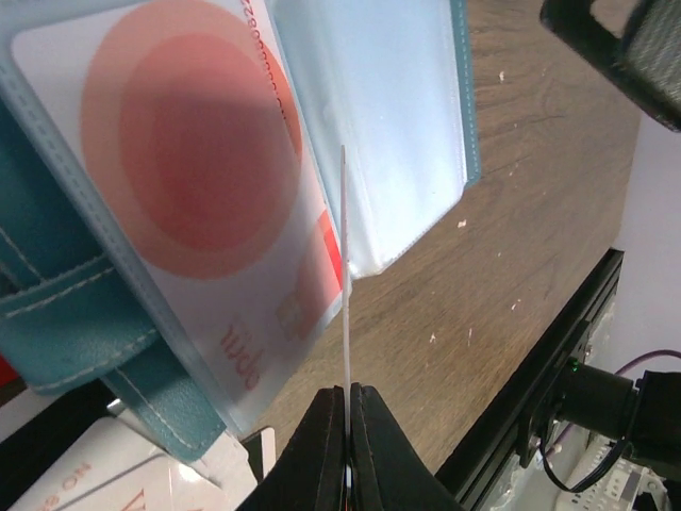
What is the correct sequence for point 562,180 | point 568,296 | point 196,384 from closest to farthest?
point 196,384 < point 562,180 < point 568,296

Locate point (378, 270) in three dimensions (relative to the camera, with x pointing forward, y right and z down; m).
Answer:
(0.140, 0.011, 0.004)

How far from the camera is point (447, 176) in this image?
0.526ft

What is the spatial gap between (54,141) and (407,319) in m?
0.154

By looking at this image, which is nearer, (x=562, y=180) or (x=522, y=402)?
(x=562, y=180)

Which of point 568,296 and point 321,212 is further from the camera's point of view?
point 568,296

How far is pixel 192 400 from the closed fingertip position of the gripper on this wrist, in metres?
0.038

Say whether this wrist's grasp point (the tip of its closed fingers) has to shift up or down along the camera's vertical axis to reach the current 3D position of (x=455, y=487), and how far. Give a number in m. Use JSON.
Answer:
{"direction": "down", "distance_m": 0.125}

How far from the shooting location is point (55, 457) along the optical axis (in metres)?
0.085

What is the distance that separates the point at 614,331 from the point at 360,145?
747mm

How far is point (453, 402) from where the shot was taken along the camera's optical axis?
255 millimetres

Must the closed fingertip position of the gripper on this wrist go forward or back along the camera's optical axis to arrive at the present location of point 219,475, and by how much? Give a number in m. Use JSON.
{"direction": "forward", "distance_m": 0.027}

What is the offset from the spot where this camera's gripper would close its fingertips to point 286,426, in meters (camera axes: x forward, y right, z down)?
(0.050, -0.021, 0.024)

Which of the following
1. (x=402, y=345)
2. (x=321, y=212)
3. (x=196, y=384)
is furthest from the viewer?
(x=402, y=345)

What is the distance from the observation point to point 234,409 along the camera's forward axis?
101 millimetres

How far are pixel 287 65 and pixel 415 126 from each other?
0.053 meters

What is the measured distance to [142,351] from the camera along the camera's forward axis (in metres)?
0.087

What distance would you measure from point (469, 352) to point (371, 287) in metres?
0.123

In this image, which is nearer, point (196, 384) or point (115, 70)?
point (115, 70)

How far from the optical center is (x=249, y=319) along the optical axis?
0.100 meters

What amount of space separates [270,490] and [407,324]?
142 mm

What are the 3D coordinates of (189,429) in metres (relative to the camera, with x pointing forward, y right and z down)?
(0.101, -0.038, 0.042)

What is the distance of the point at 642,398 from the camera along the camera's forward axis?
38.1cm

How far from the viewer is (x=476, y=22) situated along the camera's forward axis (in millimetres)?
183

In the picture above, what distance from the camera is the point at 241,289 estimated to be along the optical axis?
96 mm

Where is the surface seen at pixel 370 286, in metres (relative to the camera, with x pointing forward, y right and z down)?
(0.164, 0.010, 0.011)

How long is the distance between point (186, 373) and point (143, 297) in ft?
0.089
